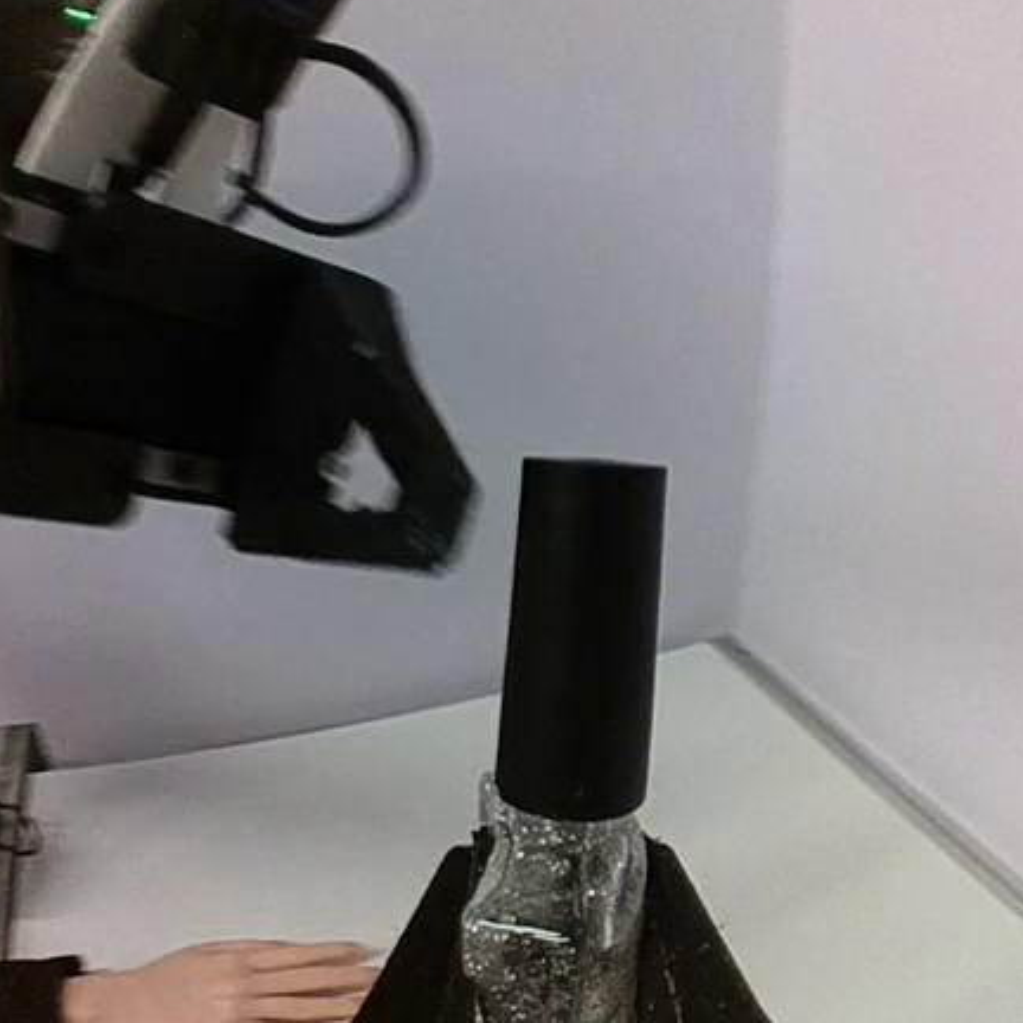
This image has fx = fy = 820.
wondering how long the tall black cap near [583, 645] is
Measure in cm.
3.6
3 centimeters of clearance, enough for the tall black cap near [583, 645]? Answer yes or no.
Yes
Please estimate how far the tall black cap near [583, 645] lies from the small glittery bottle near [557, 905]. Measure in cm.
2.6
